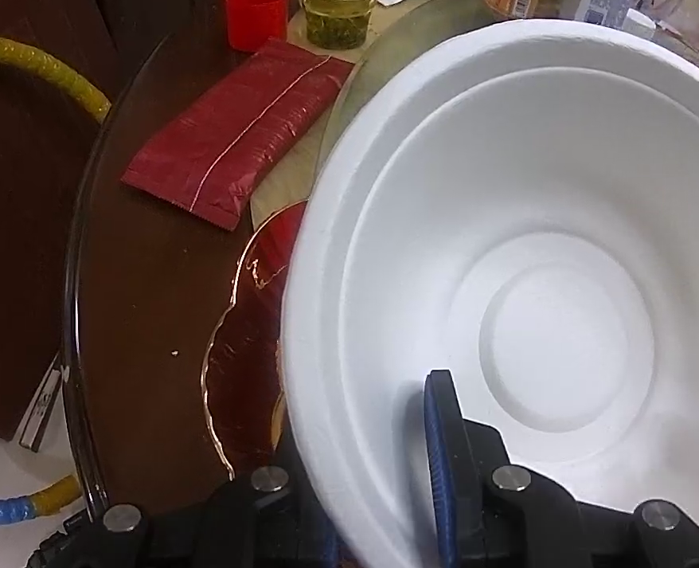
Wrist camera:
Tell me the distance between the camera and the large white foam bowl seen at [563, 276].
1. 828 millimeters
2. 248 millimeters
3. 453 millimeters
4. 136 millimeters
4

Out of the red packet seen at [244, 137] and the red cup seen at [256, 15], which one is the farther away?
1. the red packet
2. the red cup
2

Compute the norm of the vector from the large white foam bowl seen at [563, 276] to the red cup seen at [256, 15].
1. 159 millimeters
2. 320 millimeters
2

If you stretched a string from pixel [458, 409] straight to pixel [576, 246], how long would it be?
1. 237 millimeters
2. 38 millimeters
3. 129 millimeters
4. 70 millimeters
4

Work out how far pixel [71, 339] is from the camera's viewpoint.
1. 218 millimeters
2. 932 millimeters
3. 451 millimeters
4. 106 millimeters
1

